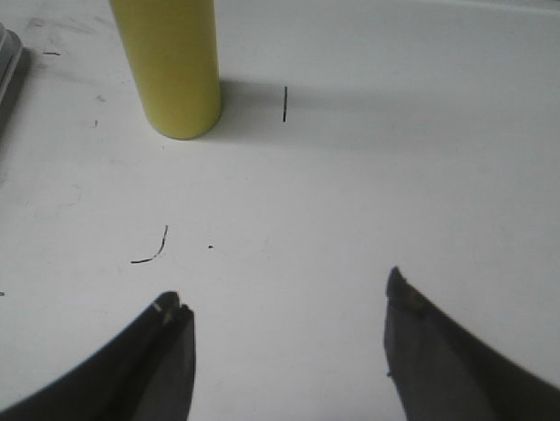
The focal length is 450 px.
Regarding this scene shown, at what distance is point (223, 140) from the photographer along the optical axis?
372 millimetres

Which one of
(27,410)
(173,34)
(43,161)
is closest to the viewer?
(27,410)

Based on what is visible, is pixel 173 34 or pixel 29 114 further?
pixel 29 114

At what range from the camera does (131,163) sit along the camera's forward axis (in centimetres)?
35.6

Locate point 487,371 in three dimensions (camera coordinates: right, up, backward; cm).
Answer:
(3.4, -2.6, -7.5)

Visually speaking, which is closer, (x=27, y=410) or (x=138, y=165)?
(x=27, y=410)

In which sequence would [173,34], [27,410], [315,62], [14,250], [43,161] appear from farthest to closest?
[315,62]
[43,161]
[14,250]
[173,34]
[27,410]

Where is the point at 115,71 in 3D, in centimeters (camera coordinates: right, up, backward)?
(-14.4, 12.1, -39.1)

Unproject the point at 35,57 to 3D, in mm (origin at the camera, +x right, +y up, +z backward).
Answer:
(-213, 132, -390)

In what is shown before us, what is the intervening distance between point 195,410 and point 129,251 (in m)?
0.118

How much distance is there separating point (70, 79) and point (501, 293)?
38.5 centimetres

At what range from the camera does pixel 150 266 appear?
324 mm

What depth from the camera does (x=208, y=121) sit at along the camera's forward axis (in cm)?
36.3

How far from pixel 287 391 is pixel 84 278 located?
0.159 m

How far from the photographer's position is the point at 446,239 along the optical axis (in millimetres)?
348

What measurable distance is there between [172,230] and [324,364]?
144 millimetres

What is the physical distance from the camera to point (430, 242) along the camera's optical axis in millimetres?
347

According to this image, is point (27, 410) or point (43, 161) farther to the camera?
point (43, 161)

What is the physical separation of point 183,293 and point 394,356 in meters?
0.230

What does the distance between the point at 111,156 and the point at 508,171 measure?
326 millimetres

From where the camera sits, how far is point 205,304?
314 mm

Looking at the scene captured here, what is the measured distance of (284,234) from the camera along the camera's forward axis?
13.41 inches

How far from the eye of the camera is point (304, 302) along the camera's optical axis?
1.050 ft
